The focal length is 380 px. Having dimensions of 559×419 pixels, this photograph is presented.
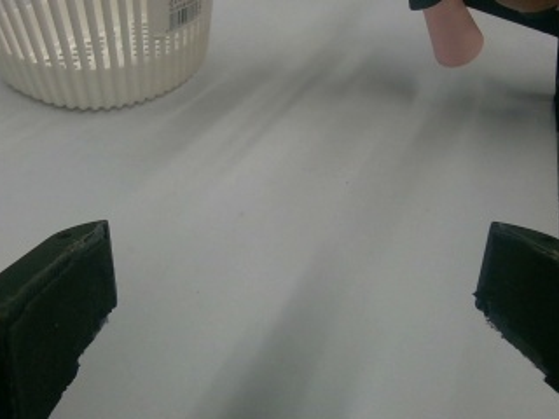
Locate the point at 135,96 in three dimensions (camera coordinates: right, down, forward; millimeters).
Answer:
(-92, -72, 237)

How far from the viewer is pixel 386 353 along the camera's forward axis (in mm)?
171

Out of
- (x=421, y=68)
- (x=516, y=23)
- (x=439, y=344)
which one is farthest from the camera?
(x=516, y=23)

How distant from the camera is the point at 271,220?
0.678ft

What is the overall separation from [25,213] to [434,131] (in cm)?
27.4

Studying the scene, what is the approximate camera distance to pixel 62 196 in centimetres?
19.0

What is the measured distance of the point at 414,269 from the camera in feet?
0.671

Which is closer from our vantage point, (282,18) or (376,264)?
(376,264)

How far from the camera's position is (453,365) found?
17.4 centimetres

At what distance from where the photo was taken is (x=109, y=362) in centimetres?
14.5

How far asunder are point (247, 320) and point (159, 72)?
16.4 cm

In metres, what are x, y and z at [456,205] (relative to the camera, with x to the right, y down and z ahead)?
(0.112, -0.003, 0.244)

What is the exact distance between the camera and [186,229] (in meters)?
0.192

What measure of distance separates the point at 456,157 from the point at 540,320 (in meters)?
0.225

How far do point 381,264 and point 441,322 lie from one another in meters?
0.039

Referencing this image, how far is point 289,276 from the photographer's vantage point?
186mm

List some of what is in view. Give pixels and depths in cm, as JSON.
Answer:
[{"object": "white slatted basket", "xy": [88, 48], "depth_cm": 20.1}]

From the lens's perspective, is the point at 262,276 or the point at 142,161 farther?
the point at 142,161
